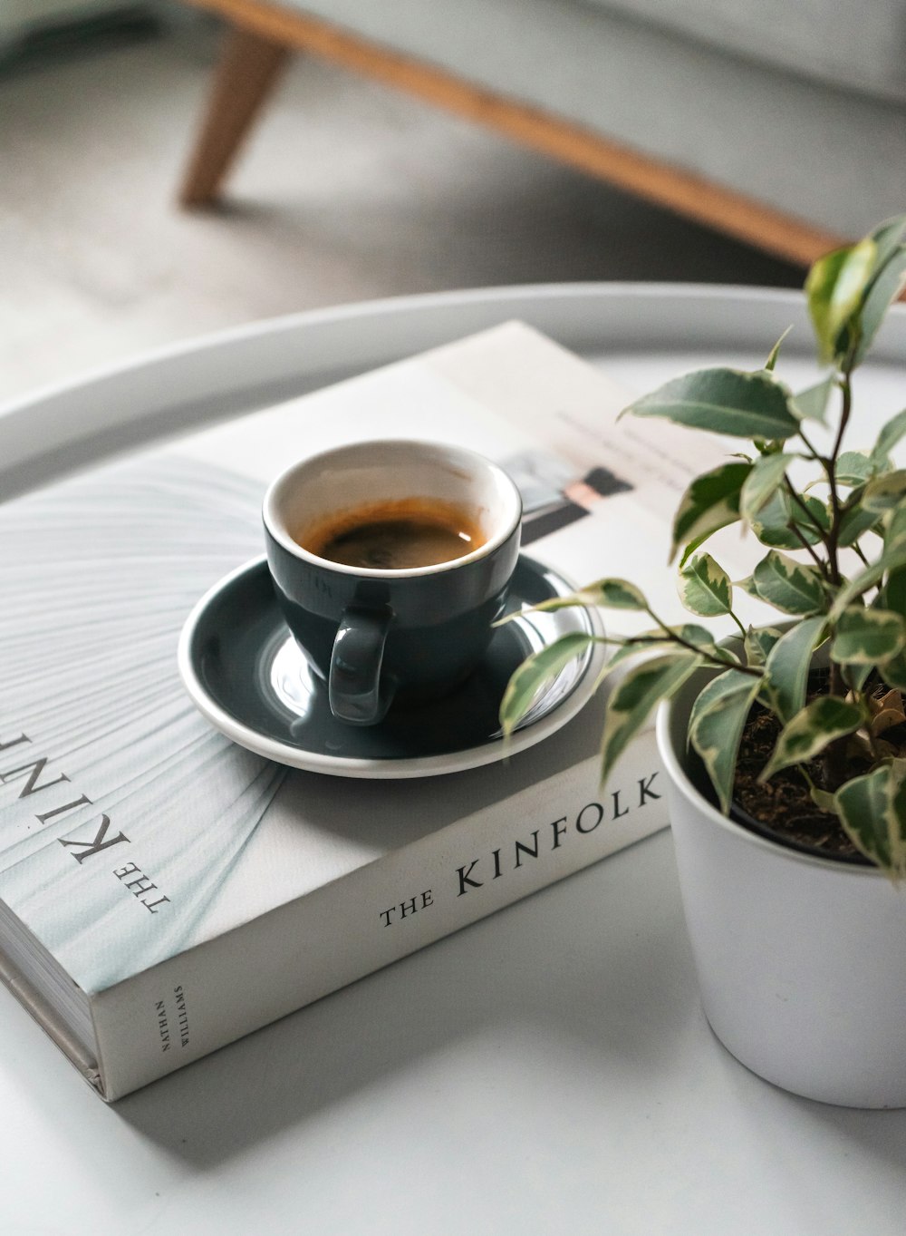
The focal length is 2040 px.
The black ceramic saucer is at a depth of 53.7 centimetres.
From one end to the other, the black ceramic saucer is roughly 11.0 centimetres.
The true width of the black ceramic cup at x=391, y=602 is 6.3 centimetres.
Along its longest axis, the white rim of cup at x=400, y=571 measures 6.8 centimetres.
